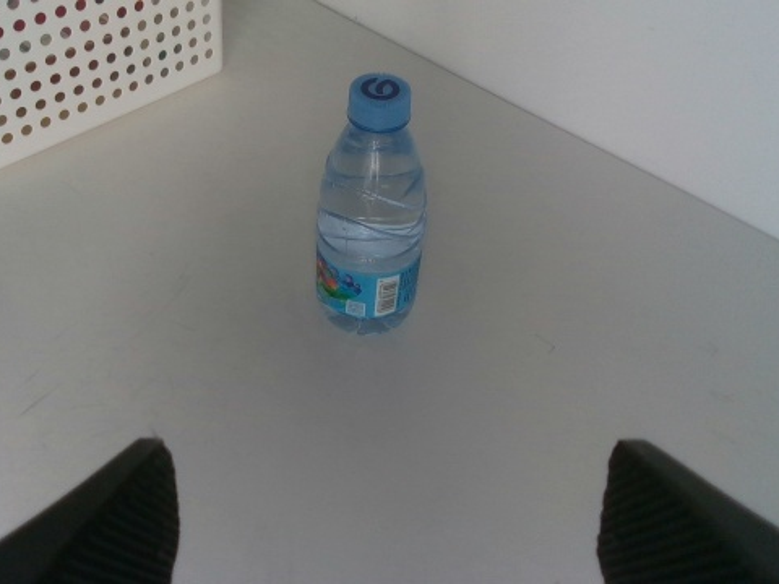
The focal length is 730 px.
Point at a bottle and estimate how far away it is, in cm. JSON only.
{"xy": [372, 224], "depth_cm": 40.2}
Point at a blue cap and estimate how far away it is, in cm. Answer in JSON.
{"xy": [378, 90], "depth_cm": 37.7}
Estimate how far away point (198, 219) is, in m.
0.550
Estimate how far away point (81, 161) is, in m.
0.591
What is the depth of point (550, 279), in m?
0.526
